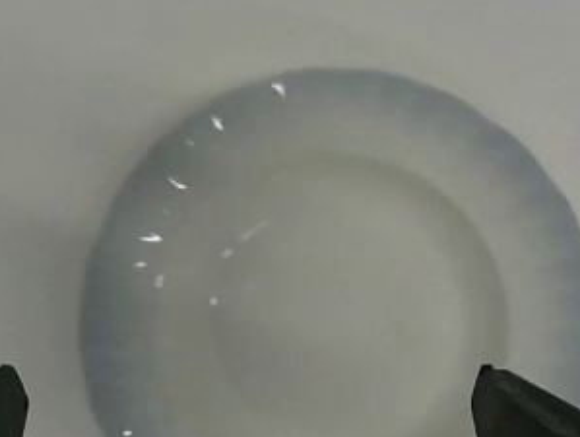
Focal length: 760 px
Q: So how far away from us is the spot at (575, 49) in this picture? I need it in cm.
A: That's 28.8 cm.
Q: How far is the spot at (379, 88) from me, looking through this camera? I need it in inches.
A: I'd say 10.5 in.
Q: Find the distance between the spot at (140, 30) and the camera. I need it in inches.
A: About 12.6 in from the camera.
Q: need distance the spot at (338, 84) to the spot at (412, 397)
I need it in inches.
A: It's about 4.6 in.
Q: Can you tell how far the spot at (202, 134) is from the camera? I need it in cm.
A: 27.9 cm or so.
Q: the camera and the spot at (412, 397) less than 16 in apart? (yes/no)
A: yes
